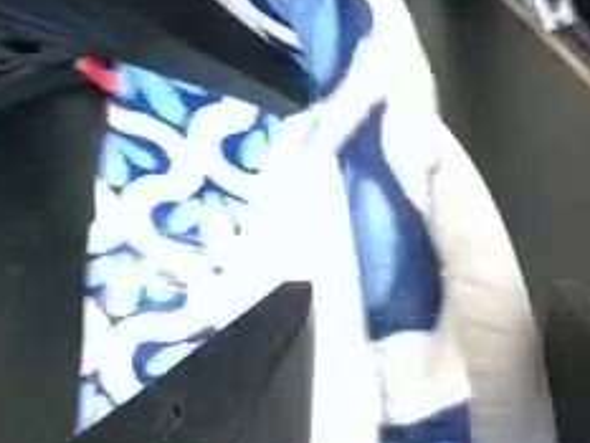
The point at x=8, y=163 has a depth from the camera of 495 mm.
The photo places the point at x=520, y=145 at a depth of 426 mm.
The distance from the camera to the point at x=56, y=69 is 528 mm.
